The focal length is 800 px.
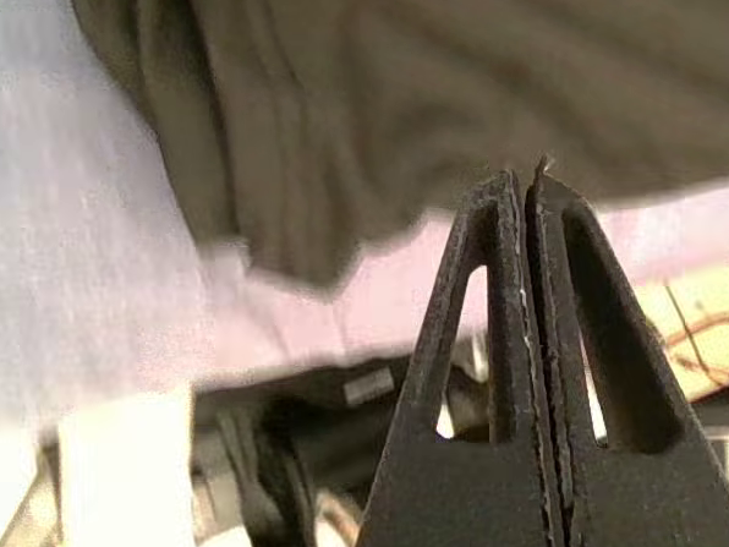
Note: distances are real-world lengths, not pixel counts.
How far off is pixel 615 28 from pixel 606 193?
0.177ft

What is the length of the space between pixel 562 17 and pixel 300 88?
88 millimetres

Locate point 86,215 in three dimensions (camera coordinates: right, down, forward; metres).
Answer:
(-0.065, -0.014, 0.194)

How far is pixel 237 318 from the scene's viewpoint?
231 millimetres

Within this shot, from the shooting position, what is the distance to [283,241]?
0.197 metres

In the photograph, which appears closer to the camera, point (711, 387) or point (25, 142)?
point (25, 142)

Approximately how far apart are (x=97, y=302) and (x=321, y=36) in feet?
0.288

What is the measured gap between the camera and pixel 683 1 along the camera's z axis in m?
0.241

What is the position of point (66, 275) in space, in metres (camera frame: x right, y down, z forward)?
(-0.071, 0.000, 0.200)

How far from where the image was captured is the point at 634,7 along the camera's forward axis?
23.4 centimetres

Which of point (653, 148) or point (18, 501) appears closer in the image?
point (653, 148)

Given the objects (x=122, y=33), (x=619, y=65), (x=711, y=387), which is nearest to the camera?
(x=122, y=33)

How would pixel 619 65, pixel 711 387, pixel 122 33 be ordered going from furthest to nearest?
pixel 711 387 → pixel 619 65 → pixel 122 33

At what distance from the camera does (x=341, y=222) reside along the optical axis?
0.200 meters

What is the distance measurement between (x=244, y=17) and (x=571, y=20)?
0.102m

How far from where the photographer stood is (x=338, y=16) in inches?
7.41

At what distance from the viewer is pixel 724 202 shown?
0.304 meters

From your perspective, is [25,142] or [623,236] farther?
[623,236]

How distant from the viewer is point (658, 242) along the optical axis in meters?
0.296

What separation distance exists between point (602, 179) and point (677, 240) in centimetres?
7.0

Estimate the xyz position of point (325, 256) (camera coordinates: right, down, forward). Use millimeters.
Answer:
(-9, -4, 203)

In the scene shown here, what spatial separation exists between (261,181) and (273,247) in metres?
0.018

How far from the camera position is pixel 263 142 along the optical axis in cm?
18.3
